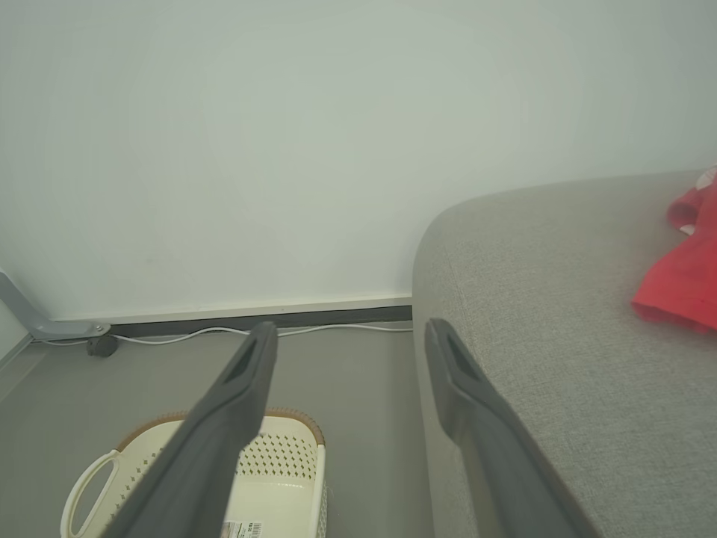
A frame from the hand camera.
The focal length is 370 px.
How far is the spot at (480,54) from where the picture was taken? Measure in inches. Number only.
20.6

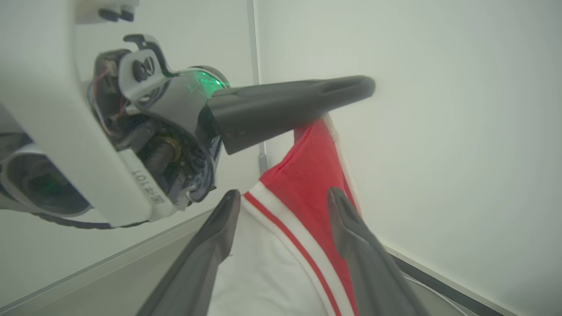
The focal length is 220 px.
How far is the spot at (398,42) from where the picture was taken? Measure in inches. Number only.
18.8

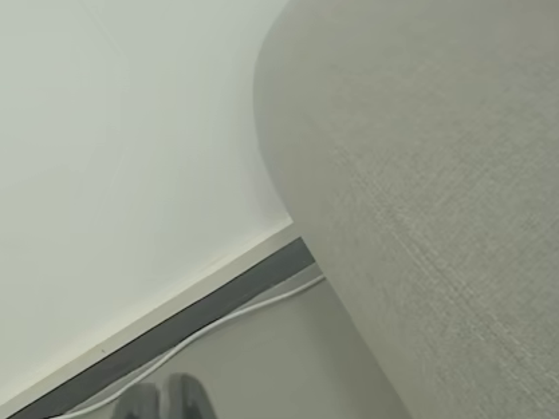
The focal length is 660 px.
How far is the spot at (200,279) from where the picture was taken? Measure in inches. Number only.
31.1

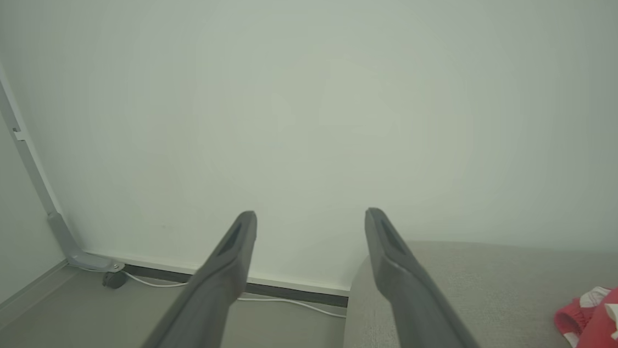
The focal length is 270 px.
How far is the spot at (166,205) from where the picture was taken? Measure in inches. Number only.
28.8

